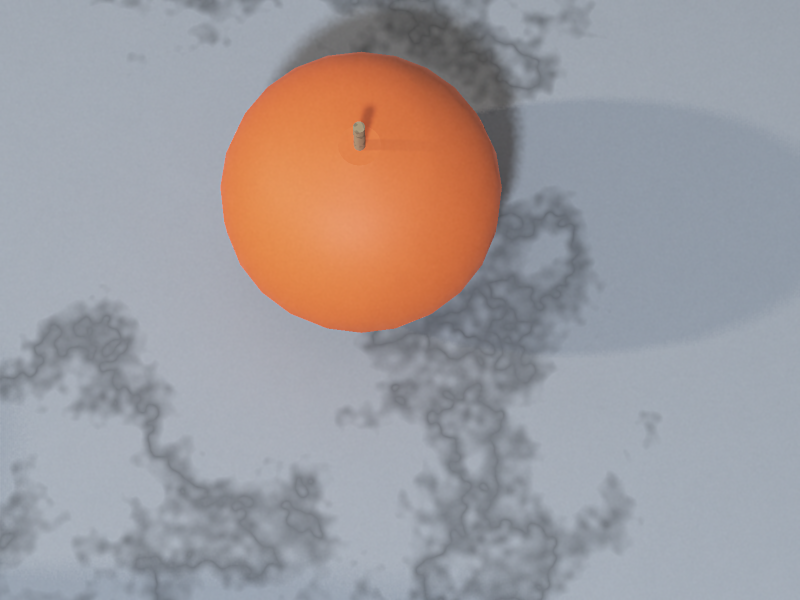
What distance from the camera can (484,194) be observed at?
38.3 centimetres

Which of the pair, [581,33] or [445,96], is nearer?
[445,96]

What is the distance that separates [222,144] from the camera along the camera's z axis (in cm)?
43.3

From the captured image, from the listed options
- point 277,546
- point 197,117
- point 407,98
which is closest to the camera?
point 407,98

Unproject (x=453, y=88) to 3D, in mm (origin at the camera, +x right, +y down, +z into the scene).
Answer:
(12, -47, 392)

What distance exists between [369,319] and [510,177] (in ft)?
0.22

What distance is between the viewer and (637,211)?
42.9 cm

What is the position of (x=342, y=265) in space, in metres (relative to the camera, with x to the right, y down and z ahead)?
(-0.012, -0.007, 0.373)

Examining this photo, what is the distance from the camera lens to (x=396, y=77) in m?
0.38

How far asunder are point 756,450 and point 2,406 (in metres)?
0.18

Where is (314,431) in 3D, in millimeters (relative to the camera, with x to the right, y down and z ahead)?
(-20, 31, 413)

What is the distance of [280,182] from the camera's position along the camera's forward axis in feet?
1.22

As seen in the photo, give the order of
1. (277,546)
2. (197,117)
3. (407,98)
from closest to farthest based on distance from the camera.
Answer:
1. (407,98)
2. (277,546)
3. (197,117)

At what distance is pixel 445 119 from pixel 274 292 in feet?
0.18

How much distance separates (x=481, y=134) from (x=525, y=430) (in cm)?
7.3

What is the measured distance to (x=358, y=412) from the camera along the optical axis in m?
0.41

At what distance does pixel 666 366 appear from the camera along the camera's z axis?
418 mm

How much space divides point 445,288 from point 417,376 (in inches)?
1.48

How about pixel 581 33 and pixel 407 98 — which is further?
pixel 581 33

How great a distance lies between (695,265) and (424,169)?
0.09 m

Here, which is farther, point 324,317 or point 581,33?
point 581,33

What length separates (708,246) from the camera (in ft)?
1.40

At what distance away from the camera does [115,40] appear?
0.44 metres
